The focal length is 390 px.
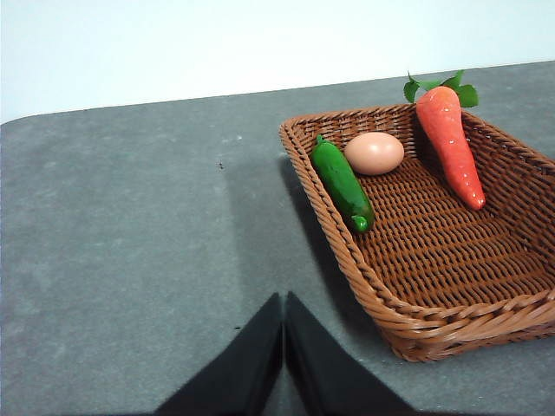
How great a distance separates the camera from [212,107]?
26.40 inches

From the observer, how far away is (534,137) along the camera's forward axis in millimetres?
503

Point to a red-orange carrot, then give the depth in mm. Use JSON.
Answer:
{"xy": [451, 143], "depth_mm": 376}

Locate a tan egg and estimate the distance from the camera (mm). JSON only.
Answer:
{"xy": [373, 153], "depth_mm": 388}

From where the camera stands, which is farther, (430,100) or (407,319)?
(430,100)

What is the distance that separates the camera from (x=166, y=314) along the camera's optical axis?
0.930 feet

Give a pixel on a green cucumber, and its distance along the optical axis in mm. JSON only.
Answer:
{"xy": [342, 184], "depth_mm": 347}

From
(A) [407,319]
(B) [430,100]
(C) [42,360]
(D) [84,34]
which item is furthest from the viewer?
(D) [84,34]

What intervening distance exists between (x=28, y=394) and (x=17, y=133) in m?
0.51

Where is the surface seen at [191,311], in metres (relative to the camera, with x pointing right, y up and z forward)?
(-0.067, -0.074, 0.284)

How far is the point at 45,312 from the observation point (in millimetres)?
291

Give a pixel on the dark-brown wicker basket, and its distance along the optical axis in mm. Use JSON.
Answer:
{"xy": [451, 269], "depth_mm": 290}

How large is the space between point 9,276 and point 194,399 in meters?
0.33

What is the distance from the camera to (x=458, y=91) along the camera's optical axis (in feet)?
1.42

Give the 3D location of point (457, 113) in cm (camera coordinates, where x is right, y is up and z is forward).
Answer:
(17.2, 9.4, 39.2)

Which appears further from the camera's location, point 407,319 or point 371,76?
point 371,76

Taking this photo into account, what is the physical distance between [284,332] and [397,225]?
0.817 ft

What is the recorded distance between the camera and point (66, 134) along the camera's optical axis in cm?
59.3

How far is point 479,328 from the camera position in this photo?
18.3 cm

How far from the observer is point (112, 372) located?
9.67 inches

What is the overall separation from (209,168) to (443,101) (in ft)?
0.88
